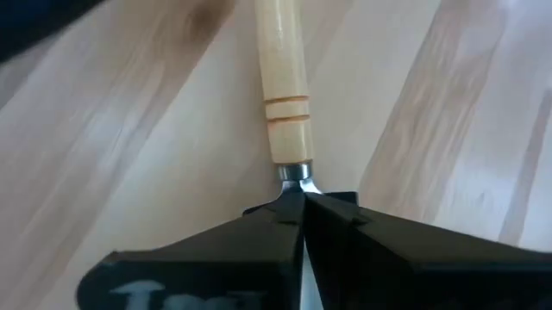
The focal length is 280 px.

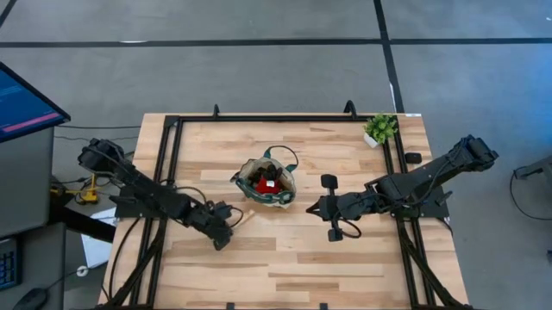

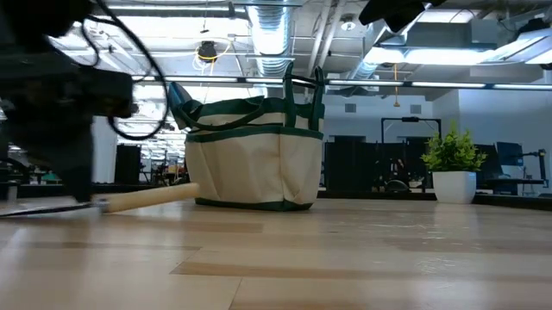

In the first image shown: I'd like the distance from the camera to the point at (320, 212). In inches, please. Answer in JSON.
{"value_in": 3.2}
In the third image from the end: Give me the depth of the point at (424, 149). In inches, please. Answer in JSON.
{"value_in": 5.7}
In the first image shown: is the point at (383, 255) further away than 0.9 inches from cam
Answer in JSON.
{"value": true}
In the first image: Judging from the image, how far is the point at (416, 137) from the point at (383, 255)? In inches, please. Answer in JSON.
{"value_in": 4.3}
